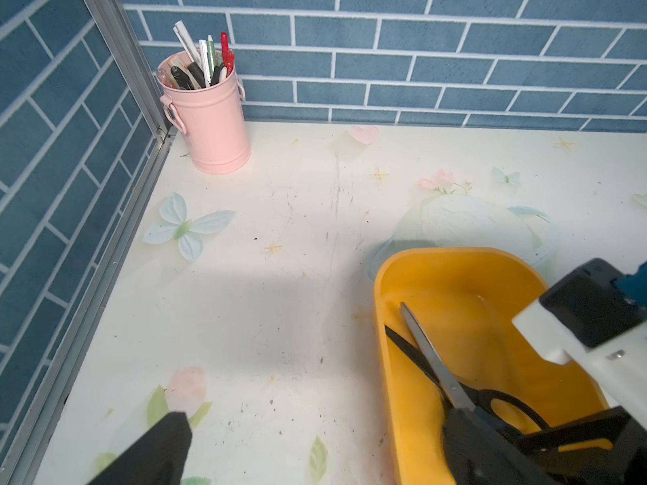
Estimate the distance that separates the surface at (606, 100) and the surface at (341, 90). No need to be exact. Approx. 453 mm
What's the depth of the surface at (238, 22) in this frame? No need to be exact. Approx. 415 mm
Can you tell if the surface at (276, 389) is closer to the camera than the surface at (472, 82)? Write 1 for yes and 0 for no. 1
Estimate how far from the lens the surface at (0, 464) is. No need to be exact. Approx. 242 mm
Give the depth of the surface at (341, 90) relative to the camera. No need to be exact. Approx. 483 mm
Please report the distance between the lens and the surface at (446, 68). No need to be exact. Approx. 453 mm
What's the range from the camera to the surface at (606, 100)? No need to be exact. Approx. 494 mm
